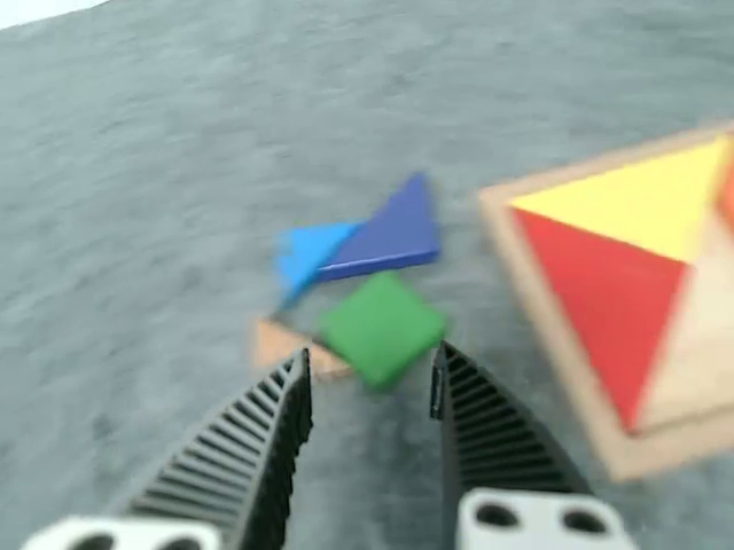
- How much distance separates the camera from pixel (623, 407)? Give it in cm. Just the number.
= 16.3
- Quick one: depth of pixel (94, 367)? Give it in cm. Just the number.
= 18.3
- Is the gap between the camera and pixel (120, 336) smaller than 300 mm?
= yes
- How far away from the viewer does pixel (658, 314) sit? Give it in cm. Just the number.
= 17.3
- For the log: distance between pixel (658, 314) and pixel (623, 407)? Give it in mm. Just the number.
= 35
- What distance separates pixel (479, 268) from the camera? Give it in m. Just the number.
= 0.194
